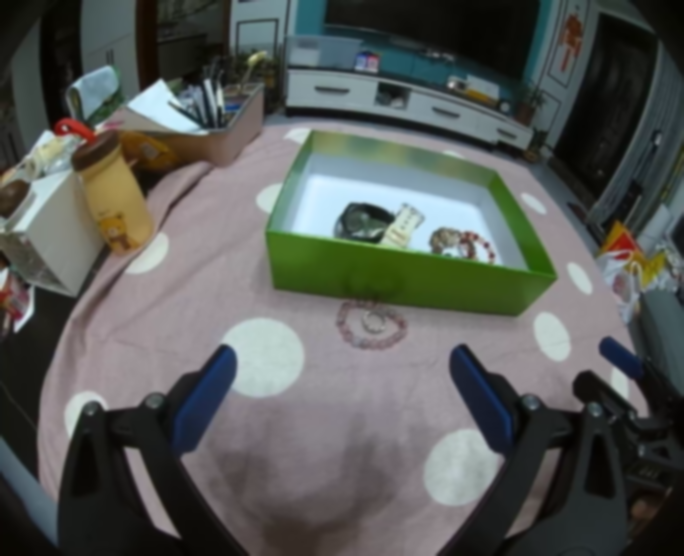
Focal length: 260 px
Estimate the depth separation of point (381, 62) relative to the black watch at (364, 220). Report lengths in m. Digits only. 1.247
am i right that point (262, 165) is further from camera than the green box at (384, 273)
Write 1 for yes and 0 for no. 1
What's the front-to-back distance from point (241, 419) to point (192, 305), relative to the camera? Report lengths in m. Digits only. 0.052
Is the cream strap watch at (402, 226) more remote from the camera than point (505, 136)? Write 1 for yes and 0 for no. 0
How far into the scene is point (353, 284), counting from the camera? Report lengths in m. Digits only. 0.225
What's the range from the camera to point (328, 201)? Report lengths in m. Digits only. 0.330
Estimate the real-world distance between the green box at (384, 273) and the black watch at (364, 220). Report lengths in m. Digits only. 0.096
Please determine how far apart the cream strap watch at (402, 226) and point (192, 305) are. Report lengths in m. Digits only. 0.207
